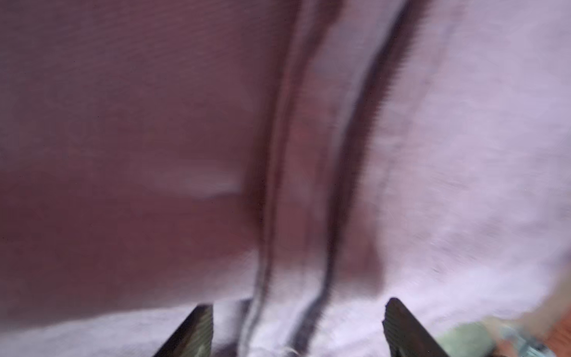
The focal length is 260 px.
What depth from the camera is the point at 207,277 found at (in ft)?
0.30

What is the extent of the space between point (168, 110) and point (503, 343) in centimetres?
50.5

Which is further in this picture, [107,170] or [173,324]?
[173,324]

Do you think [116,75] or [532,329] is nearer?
[116,75]

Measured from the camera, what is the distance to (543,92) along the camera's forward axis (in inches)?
3.55

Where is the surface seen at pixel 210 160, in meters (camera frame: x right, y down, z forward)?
(-0.023, -0.005, 0.081)

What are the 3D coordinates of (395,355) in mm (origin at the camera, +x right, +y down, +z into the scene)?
(37, 54, 86)

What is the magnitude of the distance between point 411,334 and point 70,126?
4.15 inches

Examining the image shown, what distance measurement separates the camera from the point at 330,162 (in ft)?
0.29

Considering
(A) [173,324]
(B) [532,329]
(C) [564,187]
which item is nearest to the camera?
(A) [173,324]

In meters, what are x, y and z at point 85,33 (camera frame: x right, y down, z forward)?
(-0.044, -0.030, 0.058)

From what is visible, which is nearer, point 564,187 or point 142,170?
point 142,170

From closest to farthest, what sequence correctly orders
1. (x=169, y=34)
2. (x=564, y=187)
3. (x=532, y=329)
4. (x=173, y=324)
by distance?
(x=169, y=34) → (x=173, y=324) → (x=564, y=187) → (x=532, y=329)

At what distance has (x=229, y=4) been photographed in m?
0.07

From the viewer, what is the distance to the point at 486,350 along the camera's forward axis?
1.113 feet

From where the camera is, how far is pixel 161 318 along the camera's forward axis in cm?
9.9

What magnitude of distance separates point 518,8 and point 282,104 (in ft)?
0.24

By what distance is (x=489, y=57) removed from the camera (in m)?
0.07

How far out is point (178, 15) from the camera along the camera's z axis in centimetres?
6.3

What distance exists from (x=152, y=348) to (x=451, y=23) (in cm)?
14.8

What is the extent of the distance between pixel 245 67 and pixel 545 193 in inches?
5.97

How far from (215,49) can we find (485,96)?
0.284ft

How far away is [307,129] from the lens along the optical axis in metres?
0.08
